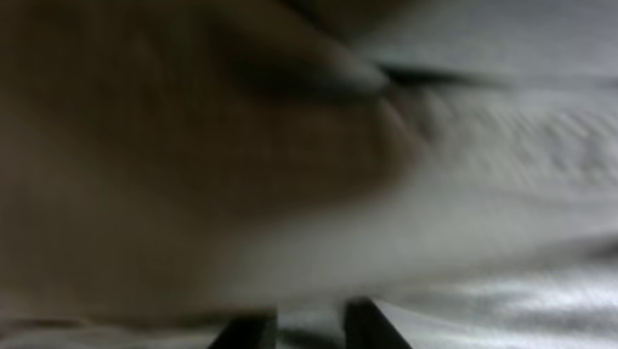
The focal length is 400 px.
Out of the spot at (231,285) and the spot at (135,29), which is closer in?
spot at (135,29)

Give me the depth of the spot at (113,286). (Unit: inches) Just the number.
3.9

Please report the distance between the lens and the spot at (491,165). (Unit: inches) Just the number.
3.7

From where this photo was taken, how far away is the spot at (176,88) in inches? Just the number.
3.1

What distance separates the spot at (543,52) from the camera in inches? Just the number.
3.3

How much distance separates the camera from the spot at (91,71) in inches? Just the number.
3.0

